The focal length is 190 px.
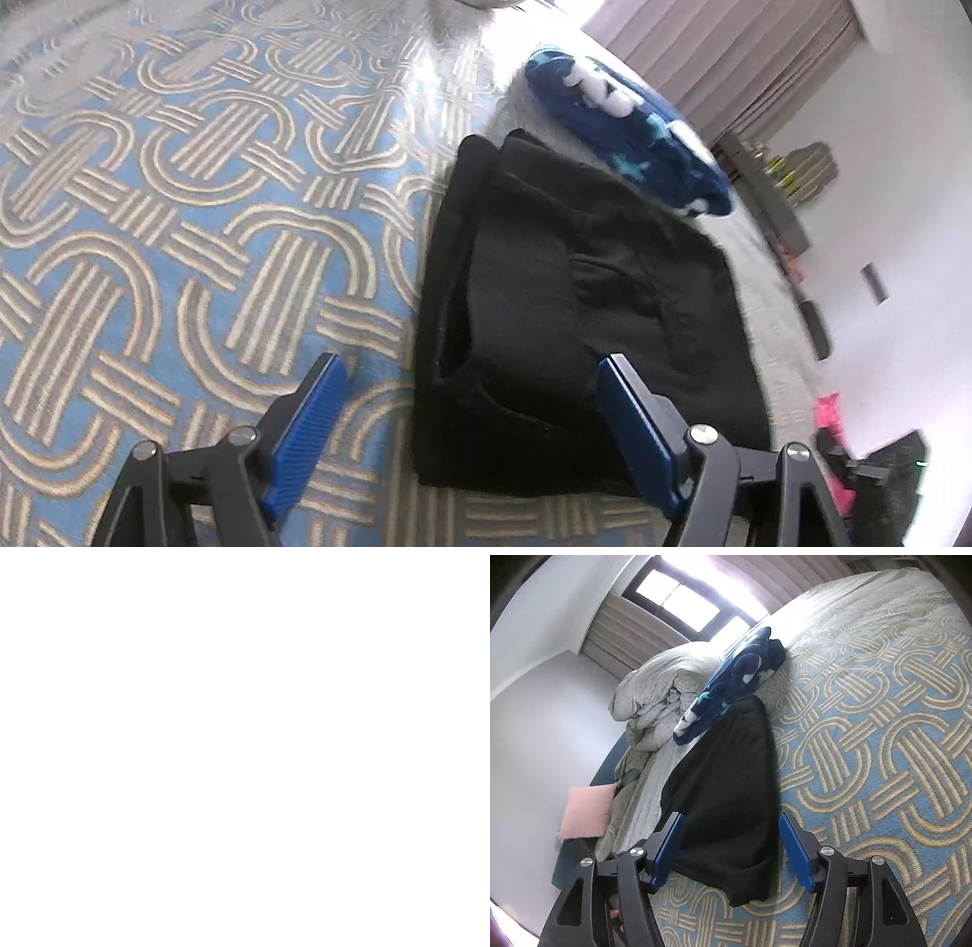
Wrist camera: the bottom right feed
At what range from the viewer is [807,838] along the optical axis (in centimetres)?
8.4

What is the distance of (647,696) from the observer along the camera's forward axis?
721mm

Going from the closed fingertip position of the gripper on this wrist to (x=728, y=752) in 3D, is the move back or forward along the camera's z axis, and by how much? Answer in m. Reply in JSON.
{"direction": "forward", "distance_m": 0.083}

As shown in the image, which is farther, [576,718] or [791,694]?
[576,718]

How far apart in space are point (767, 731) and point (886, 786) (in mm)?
139

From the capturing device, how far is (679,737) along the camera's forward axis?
41.4cm

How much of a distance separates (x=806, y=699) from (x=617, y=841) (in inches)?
32.00

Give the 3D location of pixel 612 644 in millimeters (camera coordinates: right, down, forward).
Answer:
(-1502, -1522, 1587)

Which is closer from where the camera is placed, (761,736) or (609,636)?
(761,736)

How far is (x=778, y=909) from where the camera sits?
0.09m

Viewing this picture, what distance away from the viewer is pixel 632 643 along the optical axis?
1632 mm

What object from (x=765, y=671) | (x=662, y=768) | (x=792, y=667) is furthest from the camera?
(x=662, y=768)

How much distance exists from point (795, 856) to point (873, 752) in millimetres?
85

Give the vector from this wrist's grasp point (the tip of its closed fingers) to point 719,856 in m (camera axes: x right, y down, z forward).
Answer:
(-0.011, 0.036, 0.008)

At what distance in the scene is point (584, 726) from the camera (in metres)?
1.30

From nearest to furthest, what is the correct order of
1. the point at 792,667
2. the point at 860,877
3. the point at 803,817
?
the point at 860,877 < the point at 803,817 < the point at 792,667

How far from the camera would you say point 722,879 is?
0.12 m

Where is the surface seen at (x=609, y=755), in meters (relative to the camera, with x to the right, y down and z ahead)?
(-1.019, -0.091, 1.293)

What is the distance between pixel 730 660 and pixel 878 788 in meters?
0.44

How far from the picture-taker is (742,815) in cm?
14.5

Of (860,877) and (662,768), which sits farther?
(662,768)

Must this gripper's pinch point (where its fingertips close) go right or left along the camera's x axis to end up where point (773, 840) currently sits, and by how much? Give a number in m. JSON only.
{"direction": "right", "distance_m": 0.029}

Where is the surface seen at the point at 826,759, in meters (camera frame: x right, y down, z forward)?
(0.073, -0.005, 0.130)

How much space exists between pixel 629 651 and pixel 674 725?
1.82 m

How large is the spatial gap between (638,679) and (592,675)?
168.6 cm

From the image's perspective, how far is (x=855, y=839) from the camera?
0.269 feet

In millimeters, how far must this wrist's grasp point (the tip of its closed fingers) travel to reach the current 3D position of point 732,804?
25
